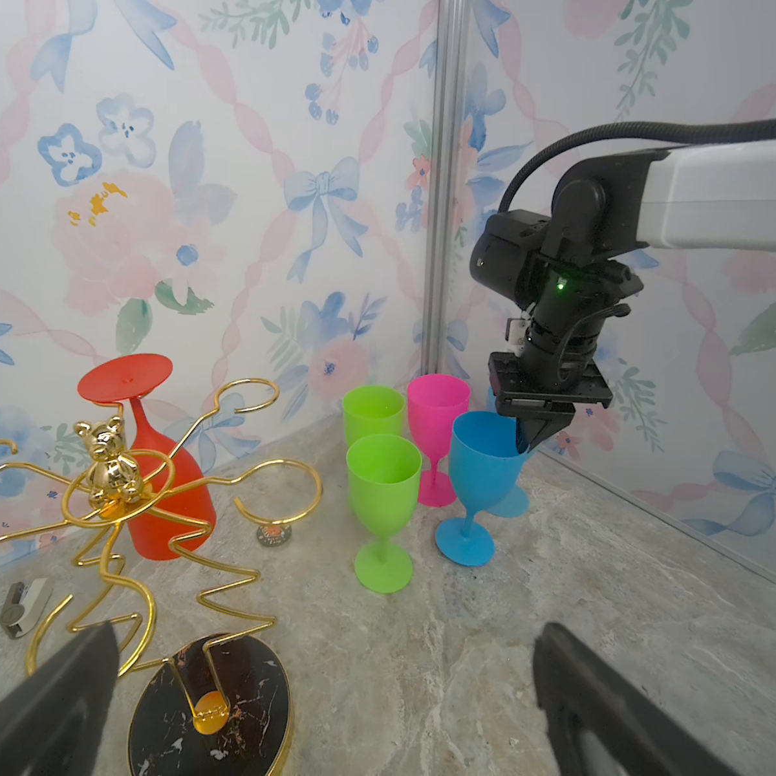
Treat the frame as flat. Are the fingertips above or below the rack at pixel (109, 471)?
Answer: below
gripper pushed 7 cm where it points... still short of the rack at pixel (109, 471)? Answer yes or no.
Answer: yes
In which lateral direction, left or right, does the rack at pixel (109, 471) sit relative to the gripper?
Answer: left
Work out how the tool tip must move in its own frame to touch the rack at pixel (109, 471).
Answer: left 12.7 cm, down 6.7 cm, forward 15.8 cm
